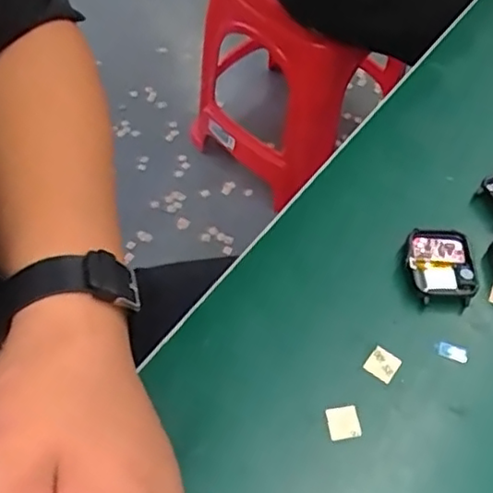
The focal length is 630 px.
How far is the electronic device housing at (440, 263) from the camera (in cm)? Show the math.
Opposite edges: (425, 229), (425, 305)
True size ≈ 4.3 cm
Size in pixels = 305 - 229 = 76 px
Depth = focal length × true size / size in pixels = 630 × 4.3 / 76 = 35.6 cm
